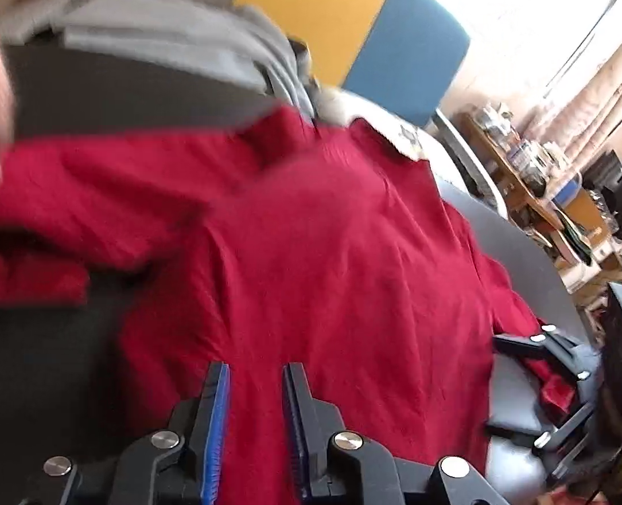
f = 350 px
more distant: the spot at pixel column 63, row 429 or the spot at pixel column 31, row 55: The spot at pixel column 31, row 55
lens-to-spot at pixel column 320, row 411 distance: 9.1 cm
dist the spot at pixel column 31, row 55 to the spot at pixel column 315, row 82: 71.3 cm
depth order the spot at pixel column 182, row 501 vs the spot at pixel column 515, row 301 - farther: The spot at pixel column 515, row 301
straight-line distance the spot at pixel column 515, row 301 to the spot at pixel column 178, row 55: 69.2 cm
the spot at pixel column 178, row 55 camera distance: 54.8 cm
